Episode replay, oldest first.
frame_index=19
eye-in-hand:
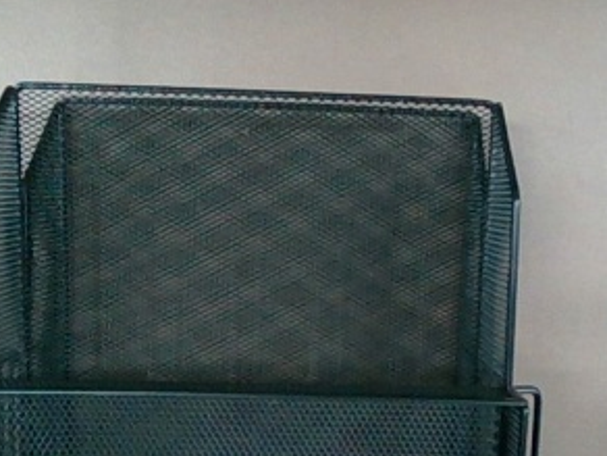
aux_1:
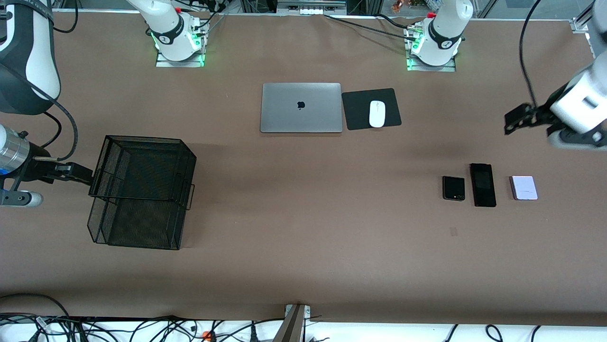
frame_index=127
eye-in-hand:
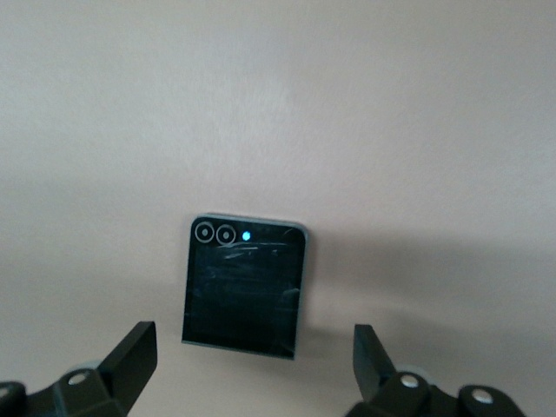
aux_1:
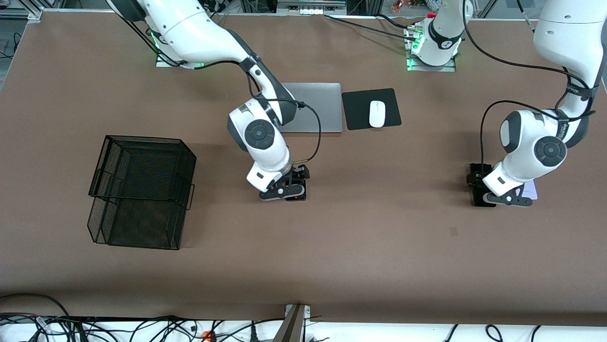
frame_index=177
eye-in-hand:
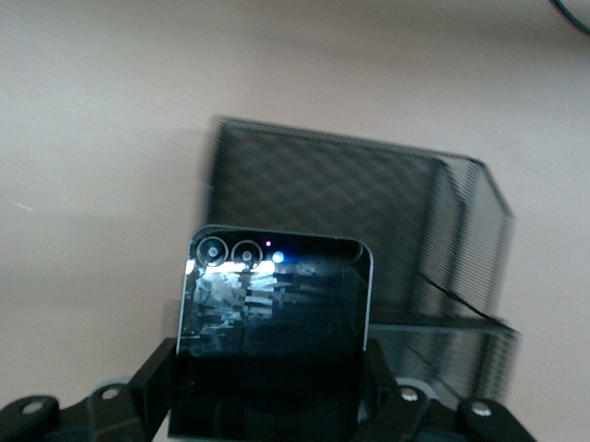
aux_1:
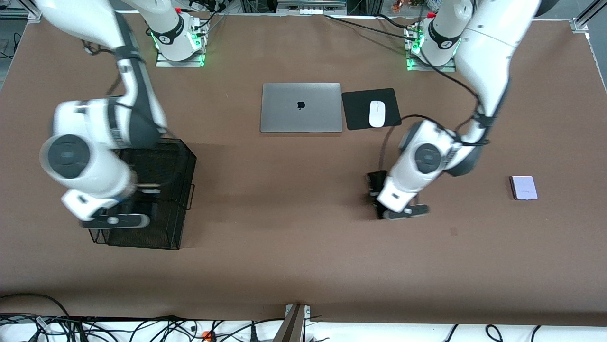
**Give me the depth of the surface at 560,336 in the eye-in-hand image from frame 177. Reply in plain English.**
The range from the camera to the surface at 560,336 in the eye-in-hand image from frame 177 is 0.468 meters.

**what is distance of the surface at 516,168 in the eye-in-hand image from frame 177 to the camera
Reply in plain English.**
The surface at 516,168 in the eye-in-hand image from frame 177 appears at a camera distance of 0.418 meters.

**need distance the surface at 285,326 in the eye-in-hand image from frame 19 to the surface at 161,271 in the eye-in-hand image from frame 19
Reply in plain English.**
The estimated distance from the surface at 161,271 in the eye-in-hand image from frame 19 to the surface at 285,326 in the eye-in-hand image from frame 19 is 0.080 meters.

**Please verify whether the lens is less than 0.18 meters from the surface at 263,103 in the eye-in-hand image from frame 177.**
nope

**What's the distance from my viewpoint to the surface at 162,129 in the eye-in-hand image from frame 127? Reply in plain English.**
The estimated depth of the surface at 162,129 in the eye-in-hand image from frame 127 from the camera is 0.217 meters.

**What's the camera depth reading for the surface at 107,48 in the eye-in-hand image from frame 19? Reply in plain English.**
The depth of the surface at 107,48 in the eye-in-hand image from frame 19 is 0.477 meters.

